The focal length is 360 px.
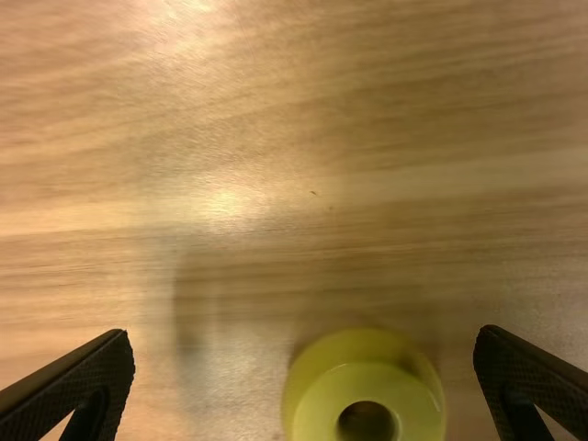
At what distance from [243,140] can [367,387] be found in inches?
3.17

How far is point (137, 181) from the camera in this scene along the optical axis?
0.363ft

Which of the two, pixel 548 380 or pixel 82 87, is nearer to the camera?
pixel 548 380

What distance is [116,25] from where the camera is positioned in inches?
4.11

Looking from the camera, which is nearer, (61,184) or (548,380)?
(548,380)

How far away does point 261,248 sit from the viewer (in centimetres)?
11.3

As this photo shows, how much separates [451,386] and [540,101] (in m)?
0.094

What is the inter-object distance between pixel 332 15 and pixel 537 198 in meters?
0.083

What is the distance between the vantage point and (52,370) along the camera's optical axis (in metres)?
0.064

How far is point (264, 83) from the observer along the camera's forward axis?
0.106m

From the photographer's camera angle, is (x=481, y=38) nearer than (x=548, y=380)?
No

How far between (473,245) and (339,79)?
66 millimetres

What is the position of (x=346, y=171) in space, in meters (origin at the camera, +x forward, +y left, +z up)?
(0.109, -0.015, 0.014)

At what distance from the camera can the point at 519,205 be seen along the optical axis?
0.361ft

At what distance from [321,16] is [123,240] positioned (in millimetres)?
91

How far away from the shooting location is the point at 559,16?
0.103 meters

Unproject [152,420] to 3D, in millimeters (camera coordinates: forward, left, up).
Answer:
(122, 50, -69)

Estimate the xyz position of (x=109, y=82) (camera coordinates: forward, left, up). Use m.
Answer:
(0.107, 0.056, 0.041)

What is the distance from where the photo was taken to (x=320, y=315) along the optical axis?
0.380ft

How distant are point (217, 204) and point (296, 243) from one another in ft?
0.089

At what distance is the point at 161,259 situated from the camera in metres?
0.114
